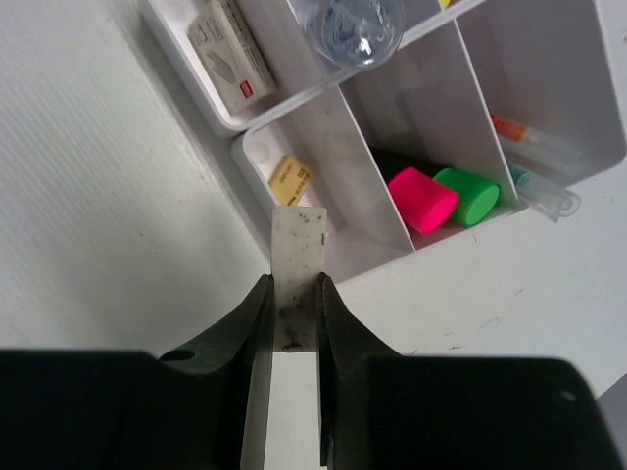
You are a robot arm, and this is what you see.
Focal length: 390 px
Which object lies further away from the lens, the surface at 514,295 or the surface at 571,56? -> The surface at 514,295
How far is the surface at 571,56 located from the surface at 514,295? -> 9.1 in
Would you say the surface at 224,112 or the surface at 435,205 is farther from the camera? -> The surface at 224,112
